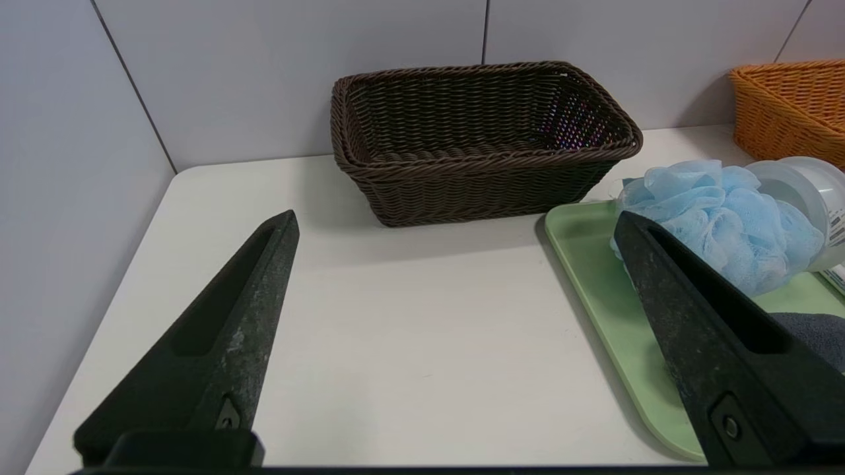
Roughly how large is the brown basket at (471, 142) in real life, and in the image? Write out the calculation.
Actual span: about 29.0 cm
Edge pixels: (334, 152), (639, 129)
Apparent span = sqrt((639 - 334)^2 + (152 - 129)^2) = 306 px
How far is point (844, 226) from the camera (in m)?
0.337
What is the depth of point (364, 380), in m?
0.333
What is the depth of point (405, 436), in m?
0.301
